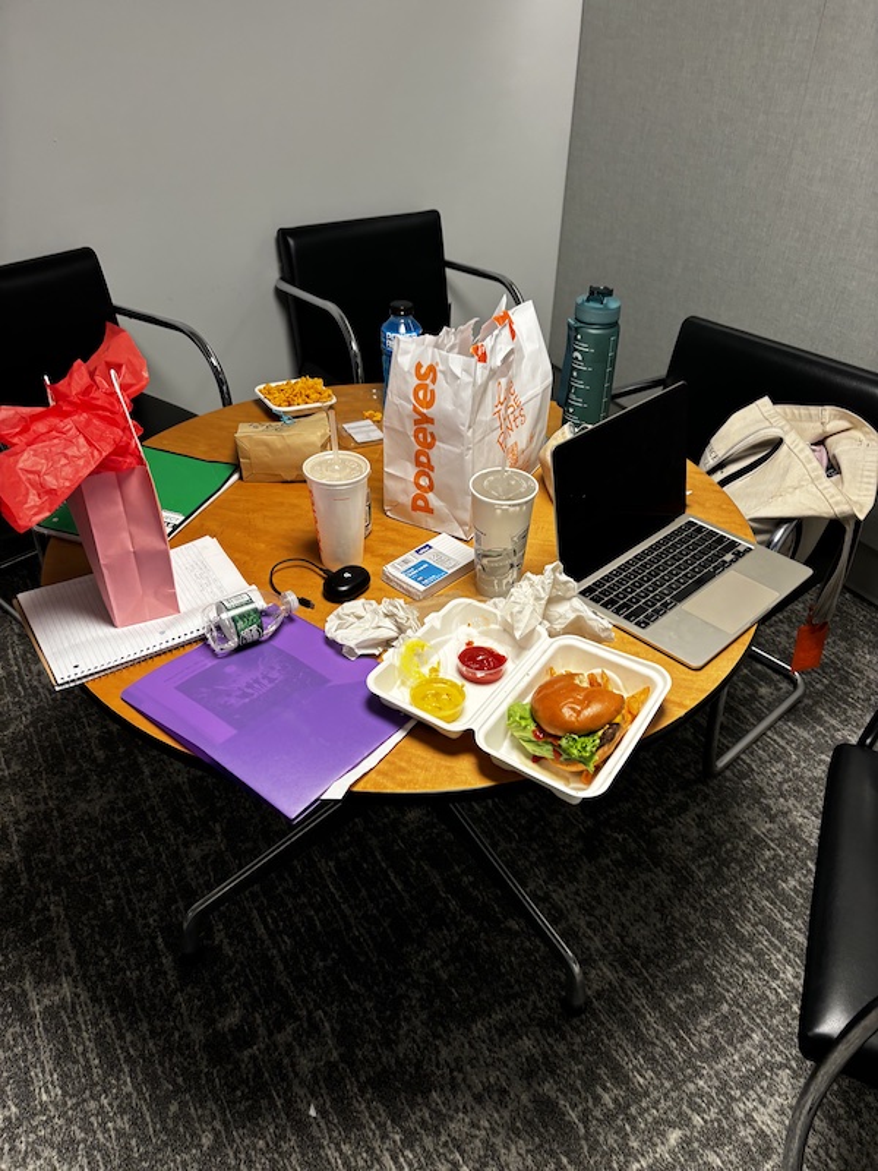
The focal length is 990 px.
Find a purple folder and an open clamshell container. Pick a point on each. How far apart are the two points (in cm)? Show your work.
Purple folder: at (272, 713), depth ~ 116.1 cm
Open clamshell container: at (518, 690), depth ~ 115.4 cm
Gap across the image ~ 28.8 cm
Depth gap = 116.1 - 115.4 = 0.7 cm
Distance = sqrt(gap across the image**2 + depth gap**2) = sqrt(28.8**2 + 0.7**2) = 28.8 cm
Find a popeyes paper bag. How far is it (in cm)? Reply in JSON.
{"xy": [463, 416], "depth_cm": 133.6}
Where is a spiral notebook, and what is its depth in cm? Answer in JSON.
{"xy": [110, 646], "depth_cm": 125.9}
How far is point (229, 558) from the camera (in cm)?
142.3
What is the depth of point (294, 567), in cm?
141.4
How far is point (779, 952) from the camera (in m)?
1.631
